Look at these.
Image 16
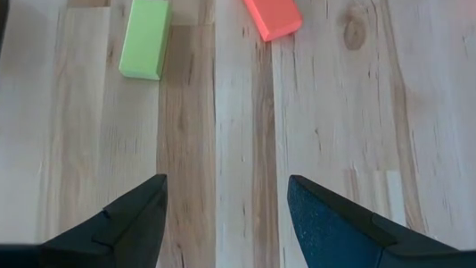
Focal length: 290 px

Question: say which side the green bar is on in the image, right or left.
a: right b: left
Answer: b: left

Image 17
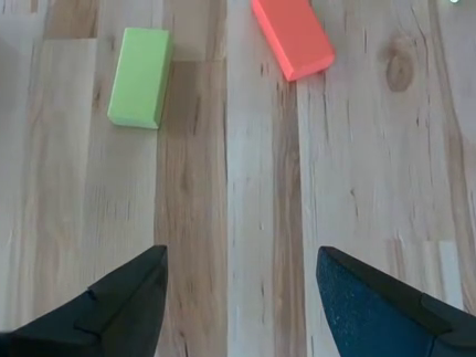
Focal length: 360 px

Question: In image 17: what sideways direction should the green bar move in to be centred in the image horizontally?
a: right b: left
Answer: a: right

